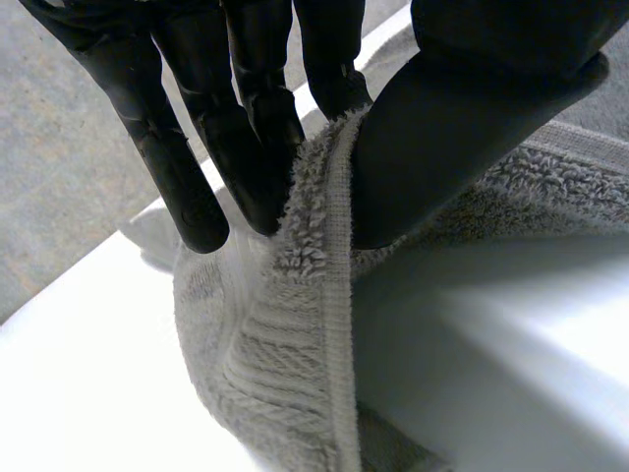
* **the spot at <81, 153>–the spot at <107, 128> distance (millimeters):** 55
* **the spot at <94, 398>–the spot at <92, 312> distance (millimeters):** 145
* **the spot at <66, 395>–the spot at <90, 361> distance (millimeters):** 35
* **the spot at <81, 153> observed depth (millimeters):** 579
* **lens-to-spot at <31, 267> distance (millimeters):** 596
